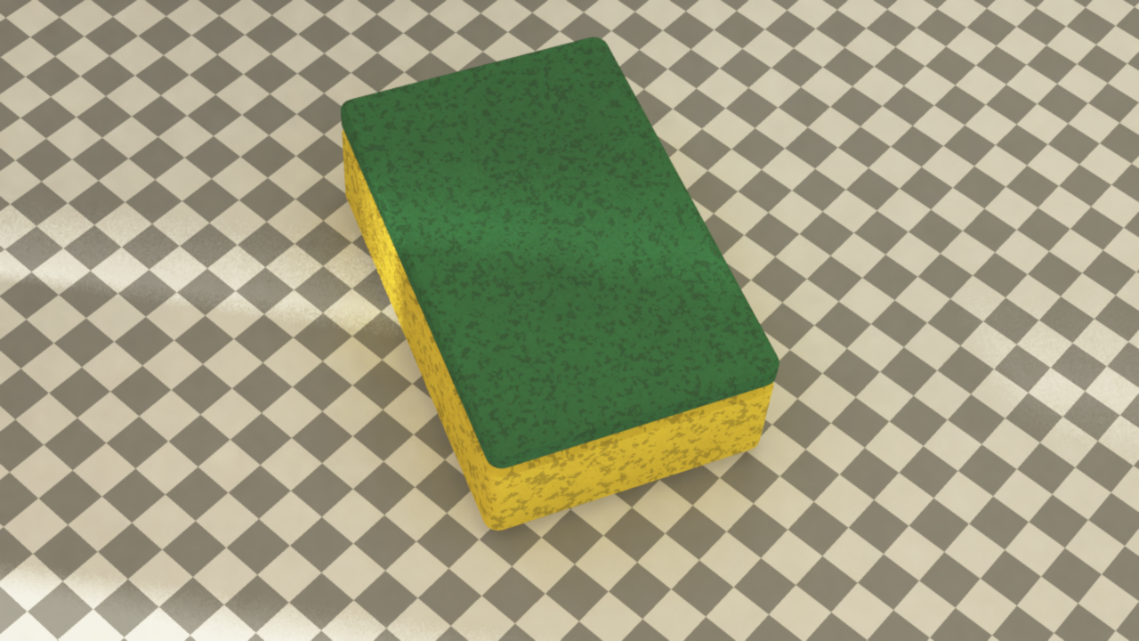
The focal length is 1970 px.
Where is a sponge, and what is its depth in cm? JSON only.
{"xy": [553, 280], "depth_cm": 36.1}
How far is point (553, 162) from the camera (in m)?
0.38
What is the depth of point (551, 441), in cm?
34.2
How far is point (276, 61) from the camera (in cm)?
42.6
